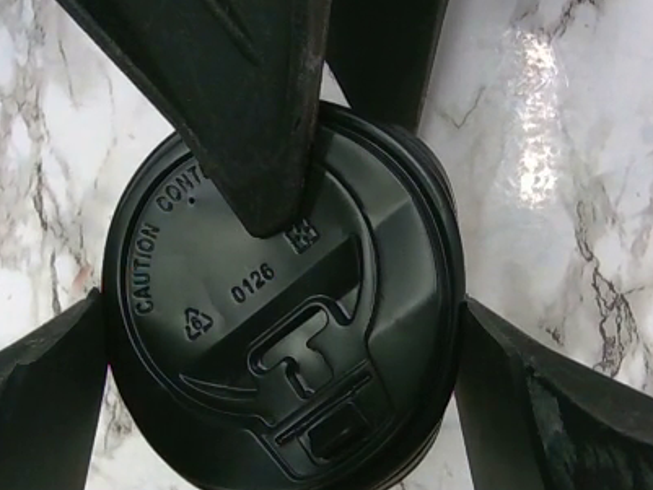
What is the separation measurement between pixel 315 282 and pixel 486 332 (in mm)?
36

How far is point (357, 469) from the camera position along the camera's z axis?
13.2cm

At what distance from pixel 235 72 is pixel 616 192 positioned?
0.16 m

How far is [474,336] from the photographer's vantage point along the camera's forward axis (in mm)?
131

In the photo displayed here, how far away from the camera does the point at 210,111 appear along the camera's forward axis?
0.405ft

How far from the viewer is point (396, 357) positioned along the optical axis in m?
0.13

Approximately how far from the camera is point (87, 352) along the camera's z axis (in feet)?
0.42

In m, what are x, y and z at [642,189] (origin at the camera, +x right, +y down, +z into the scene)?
(0.110, -0.019, 0.225)

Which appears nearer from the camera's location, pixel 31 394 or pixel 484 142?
pixel 31 394

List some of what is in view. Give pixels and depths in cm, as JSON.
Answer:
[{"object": "black lid", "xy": [280, 310], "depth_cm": 13.6}]

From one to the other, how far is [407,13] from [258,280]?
0.10m

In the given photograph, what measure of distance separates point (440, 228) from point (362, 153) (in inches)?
0.89

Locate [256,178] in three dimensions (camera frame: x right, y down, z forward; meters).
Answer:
(-0.014, -0.013, 0.127)

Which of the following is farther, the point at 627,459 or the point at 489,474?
the point at 489,474

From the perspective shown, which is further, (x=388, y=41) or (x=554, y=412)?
(x=388, y=41)

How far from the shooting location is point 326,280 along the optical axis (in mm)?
134

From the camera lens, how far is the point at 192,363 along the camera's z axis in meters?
0.14

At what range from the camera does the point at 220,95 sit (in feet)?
0.40
